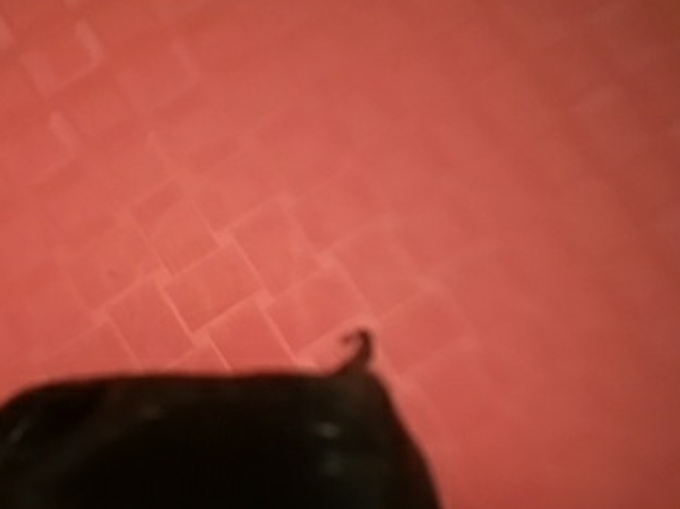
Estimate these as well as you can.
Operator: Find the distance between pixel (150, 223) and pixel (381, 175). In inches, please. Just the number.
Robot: 1.2
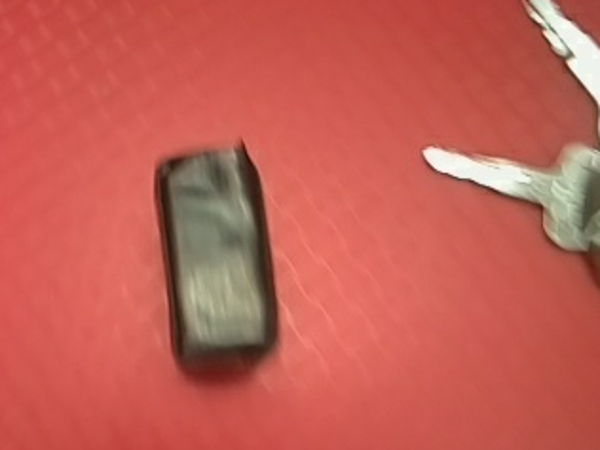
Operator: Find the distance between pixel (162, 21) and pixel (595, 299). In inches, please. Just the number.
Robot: 6.1
